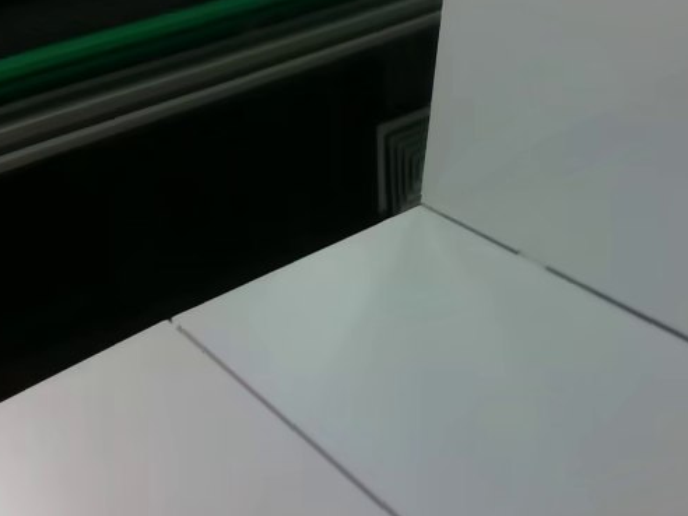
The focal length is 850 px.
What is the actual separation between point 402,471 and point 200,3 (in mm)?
1677

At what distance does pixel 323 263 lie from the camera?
1035mm

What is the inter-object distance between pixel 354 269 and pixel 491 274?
6.44 inches

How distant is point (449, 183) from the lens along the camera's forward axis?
3.596 ft

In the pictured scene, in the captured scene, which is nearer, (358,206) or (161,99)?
(161,99)

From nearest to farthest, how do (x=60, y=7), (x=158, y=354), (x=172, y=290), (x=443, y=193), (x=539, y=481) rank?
1. (x=539, y=481)
2. (x=158, y=354)
3. (x=443, y=193)
4. (x=60, y=7)
5. (x=172, y=290)

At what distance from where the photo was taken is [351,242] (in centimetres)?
107.1

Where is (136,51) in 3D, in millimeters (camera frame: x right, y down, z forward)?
(-476, -476, 1994)

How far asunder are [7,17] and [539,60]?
138.5 cm

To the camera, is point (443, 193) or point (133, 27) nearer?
point (443, 193)

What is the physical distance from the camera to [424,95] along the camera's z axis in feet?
9.148

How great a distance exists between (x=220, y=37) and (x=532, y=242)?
1.344 meters

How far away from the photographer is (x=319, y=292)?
3.236 feet

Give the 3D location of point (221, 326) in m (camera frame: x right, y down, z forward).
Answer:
(-0.134, 0.075, 0.939)

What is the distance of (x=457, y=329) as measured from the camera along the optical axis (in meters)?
0.921

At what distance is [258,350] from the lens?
0.902 metres

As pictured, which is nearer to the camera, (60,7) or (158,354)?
(158,354)

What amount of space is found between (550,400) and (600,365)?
0.078 meters

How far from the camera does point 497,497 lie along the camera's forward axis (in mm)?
728

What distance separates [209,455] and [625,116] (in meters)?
0.530

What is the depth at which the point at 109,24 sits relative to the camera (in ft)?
6.629

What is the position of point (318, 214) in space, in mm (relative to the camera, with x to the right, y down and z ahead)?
(-84, -141, 2771)

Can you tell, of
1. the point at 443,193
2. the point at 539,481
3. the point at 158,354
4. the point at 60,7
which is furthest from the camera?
the point at 60,7
